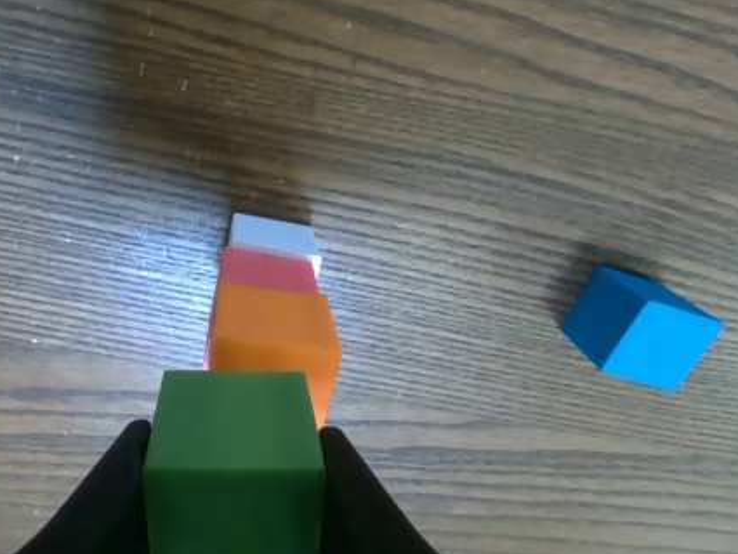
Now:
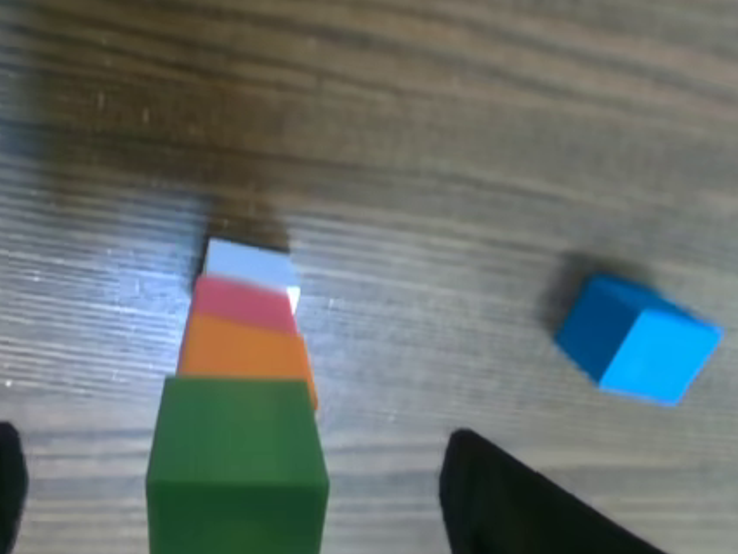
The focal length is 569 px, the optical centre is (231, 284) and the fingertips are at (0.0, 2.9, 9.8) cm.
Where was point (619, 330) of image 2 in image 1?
[624, 319]
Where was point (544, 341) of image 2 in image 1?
[551, 326]
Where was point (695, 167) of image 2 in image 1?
[708, 166]
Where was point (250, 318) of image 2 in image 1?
[275, 288]
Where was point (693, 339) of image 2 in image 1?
[694, 331]
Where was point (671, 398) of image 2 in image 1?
[669, 386]
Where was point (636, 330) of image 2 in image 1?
[640, 320]
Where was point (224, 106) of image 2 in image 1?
[260, 82]
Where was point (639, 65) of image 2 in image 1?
[662, 62]
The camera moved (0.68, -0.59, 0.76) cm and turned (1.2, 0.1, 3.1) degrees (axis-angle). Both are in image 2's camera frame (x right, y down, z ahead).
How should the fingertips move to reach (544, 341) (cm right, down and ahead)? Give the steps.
In image 1: (551, 326)
Lens distortion: small
Without the rotation = (551, 326) rotated by (-1.2, -0.1, -3.1) degrees = (552, 321)
Shift in y = 321 - 341 = -20 px
Pixels from centre = 321 - 284 = 37 px
Depth = (focal length * move down - pixels from centre * move ahead) / shift = (569 * (-0.59) - 37 * 0.76) / (-20) = (-335.71 - 28.12) / (-20) = -363.83 / (-20) = 18.2 cm
Right of the camera = (x - centre x) * depth / focal length = (544 - 231) * 18.2 / 569 = 10.0 cm
Down from the camera = (y - centre y) * depth / focal length = (341 - 284) * 18.2 / 569 = 1.8 cm
Offset = (right, down, depth) - fingertips = (10.0, 1.8, 18.2) - (0.0, 2.9, 9.8) = (10.0, -1.1, 8.4) cm
Between the fingers? no
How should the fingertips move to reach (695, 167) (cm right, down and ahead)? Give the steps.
In image 1: (708, 166)
Lens distortion: small
Without the rotation = (708, 166) rotated by (-1.2, -0.1, -3.1) degrees = (697, 153)
Shift in y = 153 - 167 = -14 px
Pixels from centre = 153 - 284 = -131 px
Depth = (focal length * move down - pixels from centre * move ahead) / shift = (569 * (-0.59) - (-131) * 0.76) / (-14) = (-335.71 - (-99.56)) / (-14) = -236.15 / (-14) = 16.9 cm
Right of the camera: about 14.0 cm
Down from the camera: about -3.5 cm
Offset = (right, down, depth) - fingertips = (14.0, -3.5, 16.9) - (0.0, 2.9, 9.8) = (14.0, -6.4, 7.1) cm
Between the fingers? no
